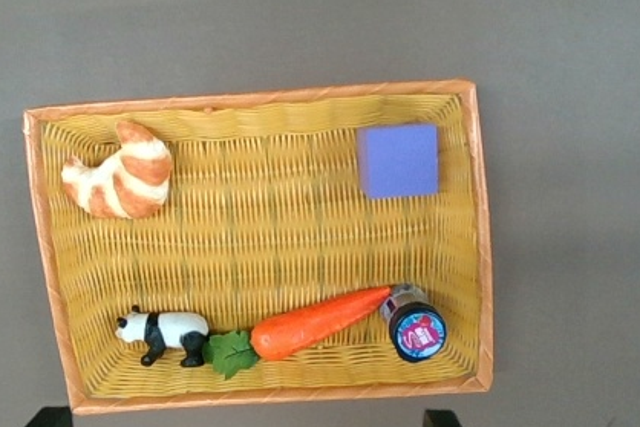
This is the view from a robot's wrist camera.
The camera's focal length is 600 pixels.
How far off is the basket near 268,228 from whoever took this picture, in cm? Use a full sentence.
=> Seen from the camera, the basket near 268,228 lies at a depth of 59 centimetres.
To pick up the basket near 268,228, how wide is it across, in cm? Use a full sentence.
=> To fit around the basket near 268,228, the fingers should spread 28 centimetres.
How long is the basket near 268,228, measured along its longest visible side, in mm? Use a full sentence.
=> The longest visible dimension of the basket near 268,228 is 401 millimetres.
